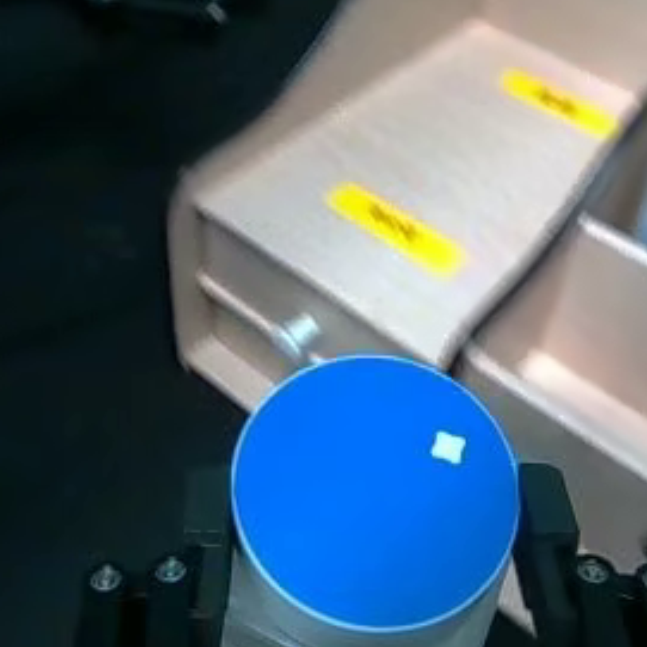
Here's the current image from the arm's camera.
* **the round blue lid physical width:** 4.6 centimeters
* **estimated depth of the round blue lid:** 15.1 centimeters
